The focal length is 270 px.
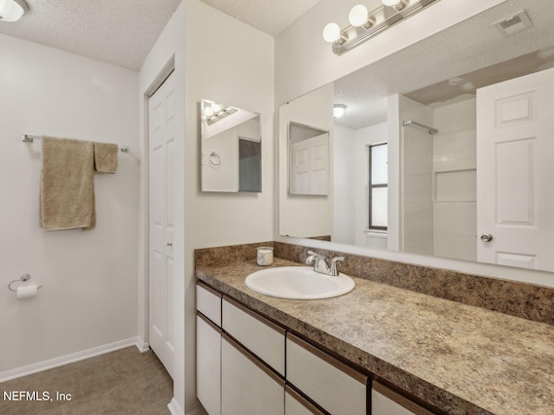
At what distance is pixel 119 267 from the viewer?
7.65 feet

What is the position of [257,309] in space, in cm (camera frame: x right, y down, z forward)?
(-8, 39, 103)

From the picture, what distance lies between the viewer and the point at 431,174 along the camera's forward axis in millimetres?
1095

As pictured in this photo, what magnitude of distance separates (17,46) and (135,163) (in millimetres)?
1096

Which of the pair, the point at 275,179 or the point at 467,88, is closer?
the point at 467,88

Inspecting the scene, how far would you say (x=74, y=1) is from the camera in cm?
155

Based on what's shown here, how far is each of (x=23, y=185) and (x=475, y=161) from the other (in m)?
2.75

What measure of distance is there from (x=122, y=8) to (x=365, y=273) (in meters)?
2.06

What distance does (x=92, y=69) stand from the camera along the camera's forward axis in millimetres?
2215

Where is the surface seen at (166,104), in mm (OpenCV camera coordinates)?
(-794, -744, 1933)

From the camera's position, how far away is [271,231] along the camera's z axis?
1.88 meters

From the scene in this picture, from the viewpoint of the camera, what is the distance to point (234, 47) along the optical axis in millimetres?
1682

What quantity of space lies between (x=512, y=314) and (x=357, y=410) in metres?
0.62

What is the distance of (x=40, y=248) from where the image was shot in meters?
2.01

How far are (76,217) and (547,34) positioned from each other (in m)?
2.76

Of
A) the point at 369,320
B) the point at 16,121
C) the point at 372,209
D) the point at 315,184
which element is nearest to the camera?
the point at 369,320

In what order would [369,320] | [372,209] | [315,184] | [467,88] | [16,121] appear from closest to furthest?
[369,320] → [467,88] → [372,209] → [315,184] → [16,121]

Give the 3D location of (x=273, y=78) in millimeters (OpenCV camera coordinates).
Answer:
(-27, -906, 1879)

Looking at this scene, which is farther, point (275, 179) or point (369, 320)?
point (275, 179)

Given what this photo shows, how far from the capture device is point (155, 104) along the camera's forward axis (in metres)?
2.17

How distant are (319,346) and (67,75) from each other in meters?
2.66

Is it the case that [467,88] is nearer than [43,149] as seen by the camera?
Yes

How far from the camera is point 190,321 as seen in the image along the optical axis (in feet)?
5.00
